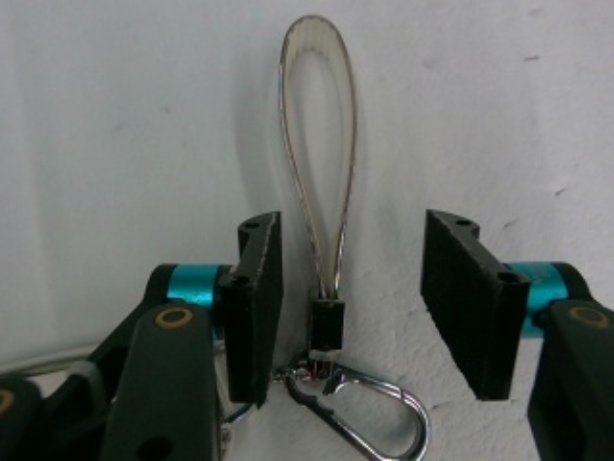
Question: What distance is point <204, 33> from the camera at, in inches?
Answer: Point <204, 33> sits about 4.9 inches away.

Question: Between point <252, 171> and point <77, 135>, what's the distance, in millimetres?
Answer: Straight line: 52 millimetres.

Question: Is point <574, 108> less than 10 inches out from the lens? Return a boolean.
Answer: True

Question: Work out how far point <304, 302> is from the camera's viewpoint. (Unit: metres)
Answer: Around 0.122 metres.

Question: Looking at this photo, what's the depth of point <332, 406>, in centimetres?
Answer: That's 12.0 centimetres.

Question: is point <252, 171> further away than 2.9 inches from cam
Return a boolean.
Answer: True

